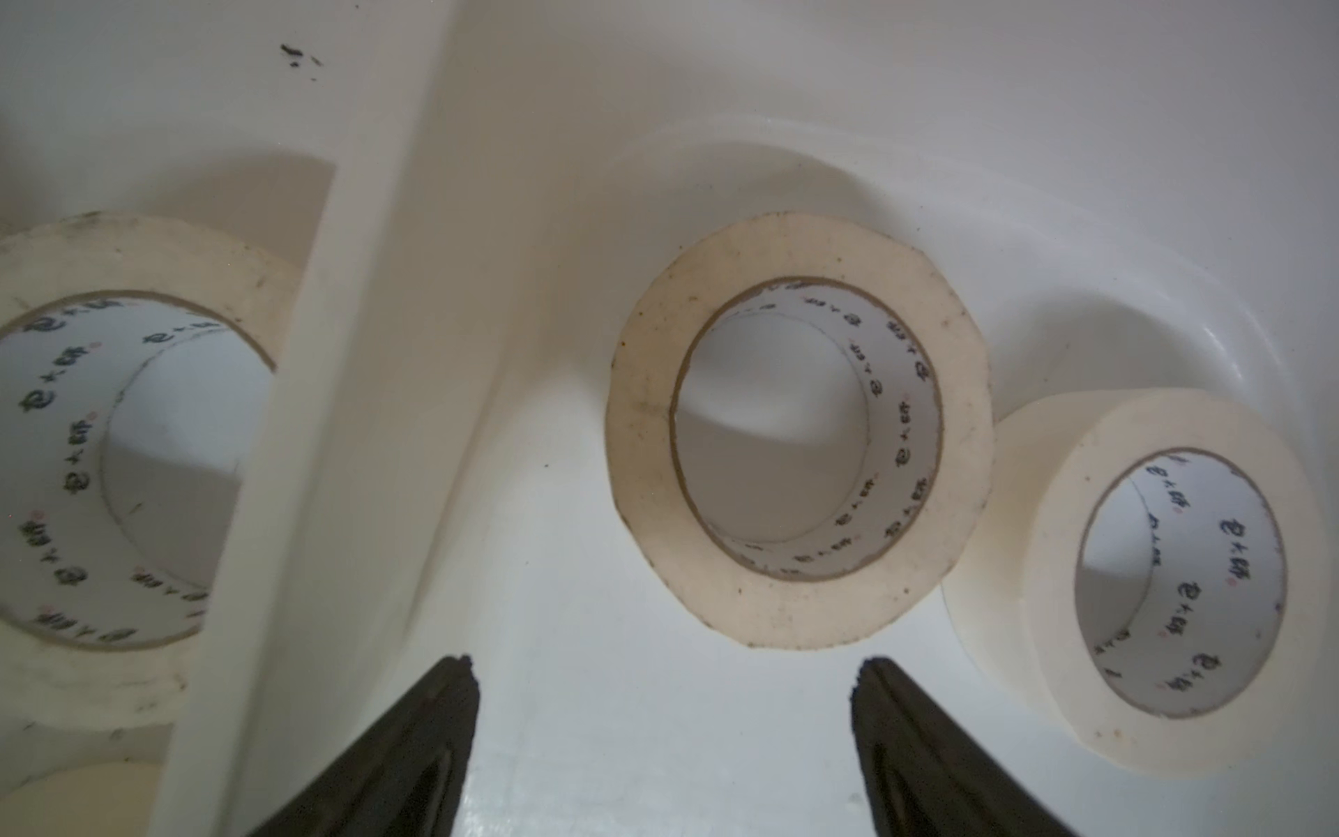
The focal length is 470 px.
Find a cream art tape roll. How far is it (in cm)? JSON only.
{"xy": [1164, 667], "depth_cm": 16.5}
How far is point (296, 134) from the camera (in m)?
0.147
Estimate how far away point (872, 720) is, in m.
0.087
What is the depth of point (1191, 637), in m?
0.168
